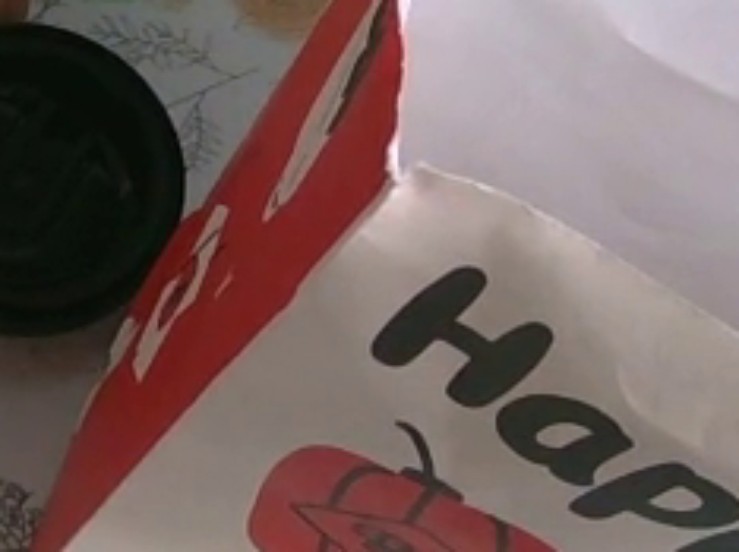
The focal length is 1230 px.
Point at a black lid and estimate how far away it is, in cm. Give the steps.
Position in the image: (30, 149)
Edge pixels: (23, 334), (38, 25)
Size in the image = √((38 − 23)² + (334 − 25)²) = 309 px
Real size ≈ 9.1 cm
Depth = focal length × real size ÷ size in the image = 1230 × 9.1 ÷ 309 = 36.2 cm
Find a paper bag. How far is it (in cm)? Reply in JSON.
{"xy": [731, 212], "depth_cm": 26.9}
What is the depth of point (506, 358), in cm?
12.3
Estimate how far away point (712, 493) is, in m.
0.125
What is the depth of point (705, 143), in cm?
25.6
